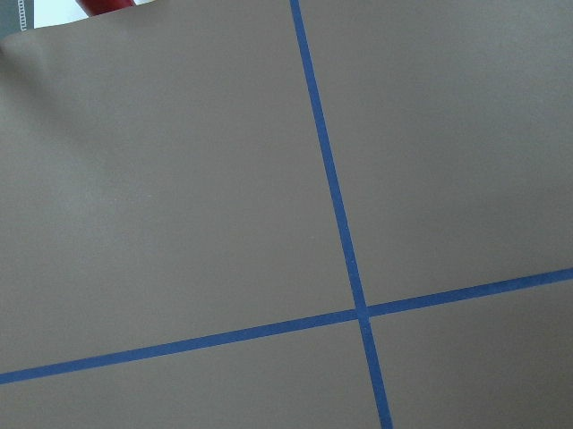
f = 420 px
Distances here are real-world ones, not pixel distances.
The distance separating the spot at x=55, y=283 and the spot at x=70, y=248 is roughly 3.8 centimeters.
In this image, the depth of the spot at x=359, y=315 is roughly 38.5 centimeters.
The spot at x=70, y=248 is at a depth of 43.4 centimeters.
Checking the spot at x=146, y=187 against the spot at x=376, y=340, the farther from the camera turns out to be the spot at x=146, y=187.
